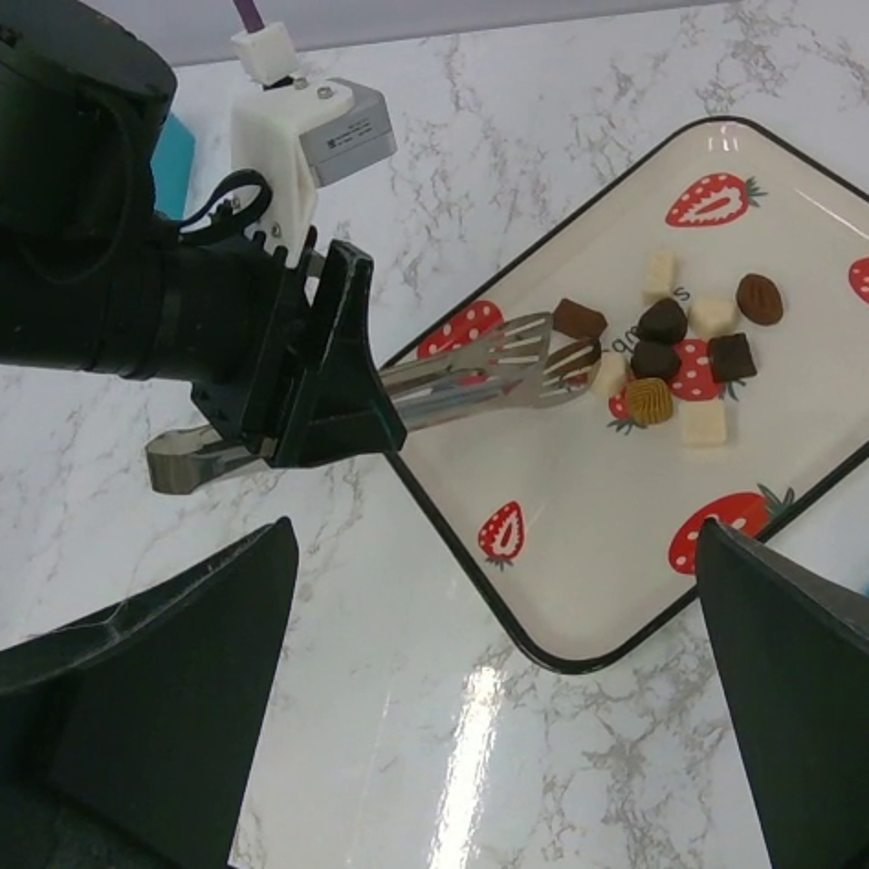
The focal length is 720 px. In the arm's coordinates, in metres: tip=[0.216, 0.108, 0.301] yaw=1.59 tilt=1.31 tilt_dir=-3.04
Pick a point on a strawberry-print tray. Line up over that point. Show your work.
Strawberry-print tray: pixel (571, 508)
Spot straight below the gripper: (654, 687)
Error right in the image ~ -0.042 m
Error up in the image ~ 0.109 m
Image right, in the arm's axes = (cos(yaw), sin(yaw)) = (cos(1.59), sin(1.59)) = (-0.019, 1.000)
Image up, in the arm's axes = (-sin(yaw), cos(yaw)) = (-1.000, -0.019)
Move = error right * image right + error up * image up = -0.042 * (-0.019, 1.000) + 0.109 * (-1.000, -0.019) = (-0.108, -0.044) m
Goal = tip + move = (0.216, 0.108) + (-0.108, -0.044) = (0.108, 0.064) m
Length of the move = sqrt((-0.108)**2 + (-0.044)**2) = 0.117 m
Lined up before the move (within 0.02 m)? 0.117 >= 0.02, so no
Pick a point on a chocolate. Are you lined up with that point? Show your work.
Chocolate: pixel (580, 321)
Spot straight below the gripper: (654, 687)
Error right in the image ~ -0.025 m
Error up in the image ~ 0.237 m
Image right, in the arm's axes = (cos(yaw), sin(yaw)) = (cos(1.59), sin(1.59)) = (-0.019, 1.000)
Image up, in the arm's axes = (-sin(yaw), cos(yaw)) = (-1.000, -0.019)
Move = error right * image right + error up * image up = -0.025 * (-0.019, 1.000) + 0.237 * (-1.000, -0.019) = (-0.237, -0.030) m
Goal = tip + move = (0.216, 0.108) + (-0.237, -0.030) = (-0.021, 0.078) m
Length of the move = sqrt((-0.237)**2 + (-0.030)**2) = 0.239 m
Lined up (within 0.02 m)? 0.239 >= 0.02, so no
